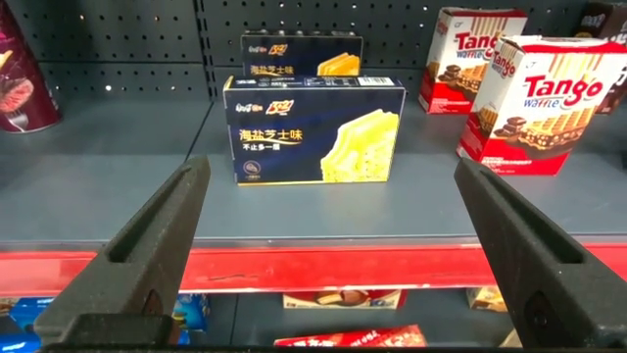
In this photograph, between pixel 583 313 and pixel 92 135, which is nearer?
pixel 583 313

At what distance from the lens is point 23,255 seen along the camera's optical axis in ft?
0.866

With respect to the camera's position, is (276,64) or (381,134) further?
(276,64)

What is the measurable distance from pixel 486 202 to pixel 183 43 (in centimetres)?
45.0

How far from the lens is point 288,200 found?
0.310 meters

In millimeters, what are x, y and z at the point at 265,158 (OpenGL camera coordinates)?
(-41, 16, -305)

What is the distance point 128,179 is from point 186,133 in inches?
3.83

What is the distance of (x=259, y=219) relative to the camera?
0.289 m

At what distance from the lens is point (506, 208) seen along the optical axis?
0.315 ft

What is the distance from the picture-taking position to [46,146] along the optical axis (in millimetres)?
378

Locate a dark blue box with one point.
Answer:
(313, 132)

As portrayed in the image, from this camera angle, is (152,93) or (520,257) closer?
(520,257)

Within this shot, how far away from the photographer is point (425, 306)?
2.027 feet

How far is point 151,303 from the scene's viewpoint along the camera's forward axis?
0.250 ft

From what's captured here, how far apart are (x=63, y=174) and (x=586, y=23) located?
67.8cm

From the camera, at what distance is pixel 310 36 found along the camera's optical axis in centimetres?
40.6

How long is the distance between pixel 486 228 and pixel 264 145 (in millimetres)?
222

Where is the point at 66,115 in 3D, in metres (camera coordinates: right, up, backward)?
(-0.333, 0.082, -0.438)
